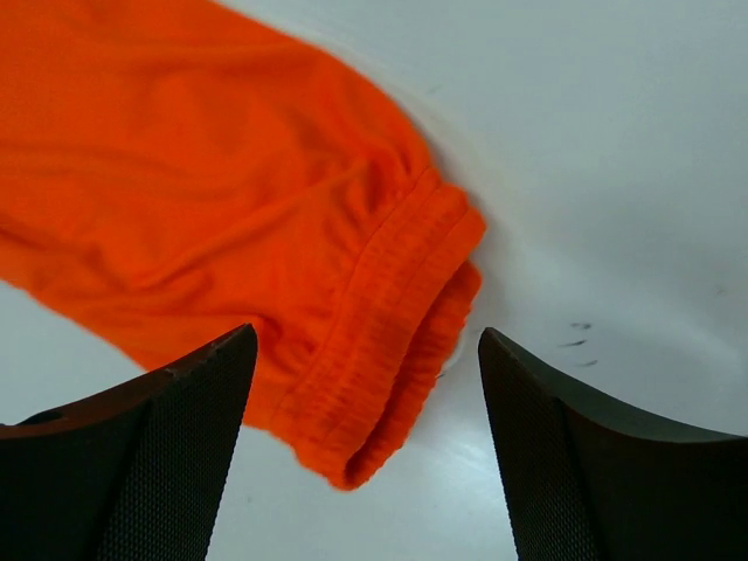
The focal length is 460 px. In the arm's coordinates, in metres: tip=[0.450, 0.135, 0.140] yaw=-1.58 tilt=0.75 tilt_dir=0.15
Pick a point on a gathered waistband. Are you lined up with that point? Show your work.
Gathered waistband: pixel (387, 338)
Going straight down, the gripper lands at: (400, 293)
Offset right in the picture ≈ -0.006 m
Offset up in the picture ≈ -0.023 m
Picture right, in the arm's axes = (cos(yaw), sin(yaw)) = (cos(-1.58), sin(-1.58)) = (-0.009, -1.000)
Picture up, in the arm's axes = (-sin(yaw), cos(yaw)) = (1.000, -0.009)
Move = offset right · picture right + offset up · picture up = -0.006 · (-0.009, -1.000) + (-0.023) · (1.000, -0.009) = (-0.023, 0.006) m
Target = tip + move = (0.450, 0.135) + (-0.023, 0.006) = (0.427, 0.141) m
Distance to move = √((-0.023)² + 0.006²) = 0.024 m
Lined up (within 0.02 m)? 0.024 ≥ 0.02, so no
